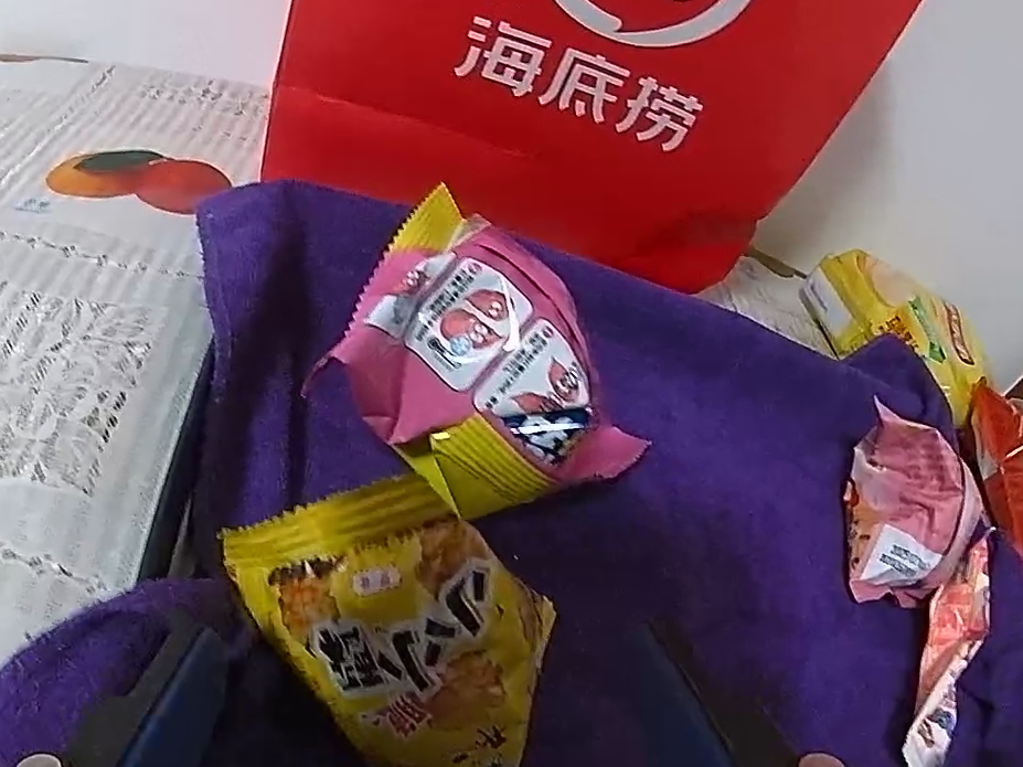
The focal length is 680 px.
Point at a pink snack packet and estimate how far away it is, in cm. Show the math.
Position in the image: (461, 354)
Edges: (407, 459), (568, 291)
Span in the image = √((568 − 407)² + (459 − 291)²) = 233 px
Actual span ≈ 5.9 cm
Depth = focal length × actual span / span in the image = 680 × 5.9 / 233 = 17.2 cm
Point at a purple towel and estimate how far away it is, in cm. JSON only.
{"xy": [718, 534], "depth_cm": 22.0}
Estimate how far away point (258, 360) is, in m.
0.179
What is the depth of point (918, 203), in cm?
36.1
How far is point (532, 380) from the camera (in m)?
0.155
